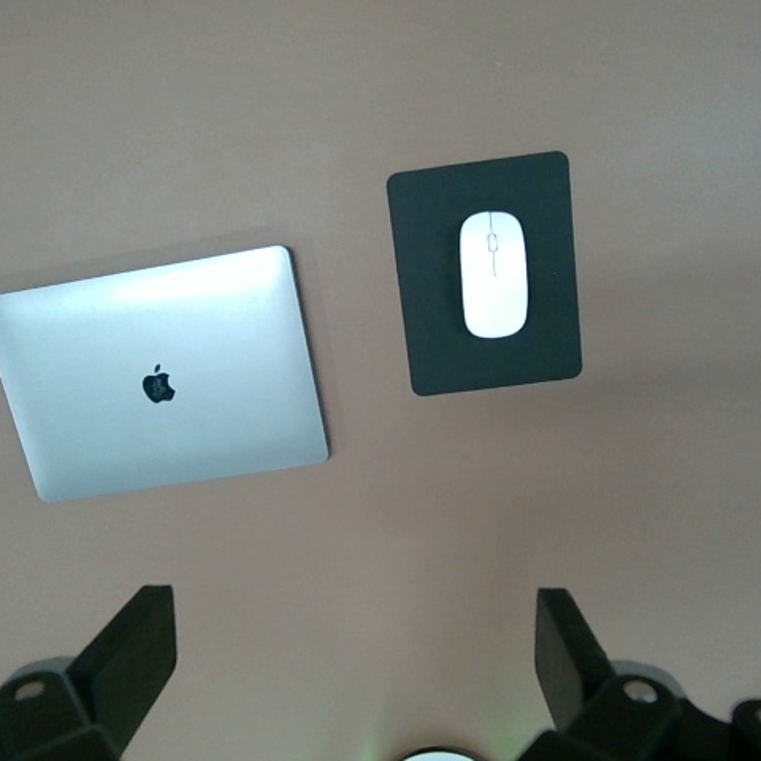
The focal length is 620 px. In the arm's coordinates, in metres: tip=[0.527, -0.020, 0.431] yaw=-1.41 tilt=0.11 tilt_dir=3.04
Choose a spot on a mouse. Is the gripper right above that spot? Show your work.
Mouse: at (492, 241)
Going straight down, the gripper lands at: (395, 365)
Error right in the image: about 0.089 m
Error up in the image: about 0.114 m
Image right, in the arm's axes = (cos(yaw), sin(yaw)) = (cos(-1.41), sin(-1.41)) = (0.160, -0.987)
Image up, in the arm's axes = (-sin(yaw), cos(yaw)) = (0.987, 0.160)
Move = error right * image right + error up * image up = 0.089 * (0.160, -0.987) + 0.114 * (0.987, 0.160) = (0.127, -0.070) m
Target = tip + move = (0.527, -0.020) + (0.127, -0.070) = (0.654, -0.090) m
Distance to move = sqrt(0.127^2 + (-0.070)^2) = 0.145 m
Lined up (within 0.02 m)? 0.145 >= 0.02, so no
